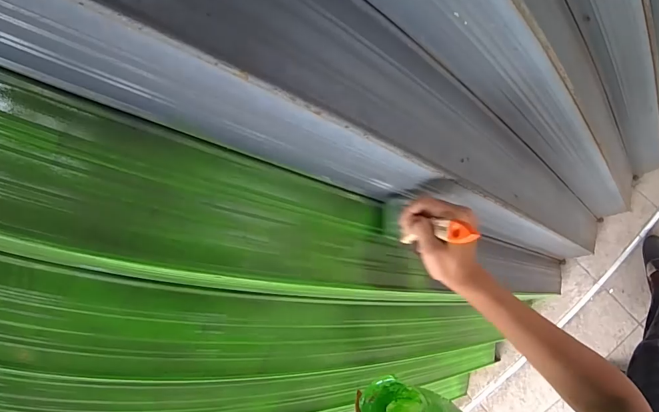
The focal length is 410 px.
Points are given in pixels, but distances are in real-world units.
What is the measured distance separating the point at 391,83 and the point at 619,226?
3.464 ft

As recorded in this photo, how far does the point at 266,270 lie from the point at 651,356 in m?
0.685

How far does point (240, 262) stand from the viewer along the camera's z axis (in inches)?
14.98

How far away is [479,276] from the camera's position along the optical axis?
407mm

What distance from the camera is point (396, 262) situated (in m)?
0.519

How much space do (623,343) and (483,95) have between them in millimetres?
1009

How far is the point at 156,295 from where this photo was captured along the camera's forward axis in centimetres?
38.8

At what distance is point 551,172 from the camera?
0.691 m

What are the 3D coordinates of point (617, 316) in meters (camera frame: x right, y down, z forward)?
(0.841, 0.347, 0.974)

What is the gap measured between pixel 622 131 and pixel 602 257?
50.0cm

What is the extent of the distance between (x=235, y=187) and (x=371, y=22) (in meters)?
0.190

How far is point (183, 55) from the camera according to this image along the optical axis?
227 mm

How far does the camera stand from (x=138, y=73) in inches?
9.77

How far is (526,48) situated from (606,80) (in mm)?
339

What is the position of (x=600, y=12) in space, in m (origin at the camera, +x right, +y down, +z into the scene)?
(0.347, -0.261, 0.413)

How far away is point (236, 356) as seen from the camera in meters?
0.479

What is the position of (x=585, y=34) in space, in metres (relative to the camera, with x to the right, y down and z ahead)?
(0.348, -0.243, 0.455)

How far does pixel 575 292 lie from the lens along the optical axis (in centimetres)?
107.6
